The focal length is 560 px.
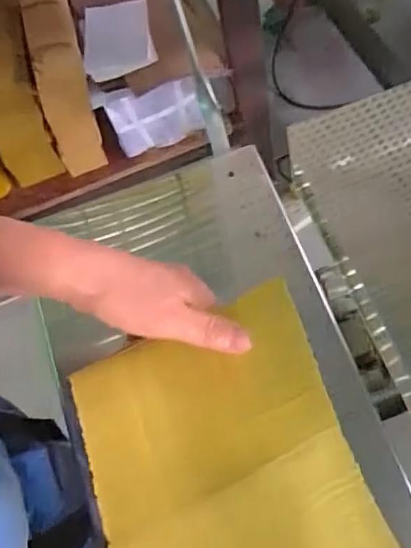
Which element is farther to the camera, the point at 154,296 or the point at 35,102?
the point at 35,102

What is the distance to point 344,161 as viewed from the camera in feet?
3.32

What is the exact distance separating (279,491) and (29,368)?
1.11 metres

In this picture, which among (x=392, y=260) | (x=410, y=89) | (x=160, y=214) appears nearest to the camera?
(x=160, y=214)

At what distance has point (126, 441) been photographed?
359 millimetres

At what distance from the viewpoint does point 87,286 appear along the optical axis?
0.36m

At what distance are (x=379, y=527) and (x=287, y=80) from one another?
162.7 cm

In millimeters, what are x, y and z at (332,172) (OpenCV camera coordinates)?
(238, -186, 1026)

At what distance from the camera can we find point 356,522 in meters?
0.32

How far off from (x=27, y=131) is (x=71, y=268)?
2.425 feet

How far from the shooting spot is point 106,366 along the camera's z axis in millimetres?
378

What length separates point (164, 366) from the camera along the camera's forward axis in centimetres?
37.4

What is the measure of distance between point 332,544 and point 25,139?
90.1 centimetres

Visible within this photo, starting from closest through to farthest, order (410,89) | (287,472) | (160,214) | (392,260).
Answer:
(287,472) → (160,214) → (410,89) → (392,260)

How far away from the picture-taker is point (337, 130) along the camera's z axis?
967 mm

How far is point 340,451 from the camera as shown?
0.34 meters

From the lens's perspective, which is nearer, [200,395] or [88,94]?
[200,395]

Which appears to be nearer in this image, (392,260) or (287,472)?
(287,472)

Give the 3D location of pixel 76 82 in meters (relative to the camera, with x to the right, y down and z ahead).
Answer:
(-0.203, -0.305, 0.937)

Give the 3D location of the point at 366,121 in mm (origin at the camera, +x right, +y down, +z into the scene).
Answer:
(283, -264, 958)

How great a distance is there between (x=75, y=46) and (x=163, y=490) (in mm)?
832

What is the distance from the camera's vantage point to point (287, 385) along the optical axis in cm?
35.7
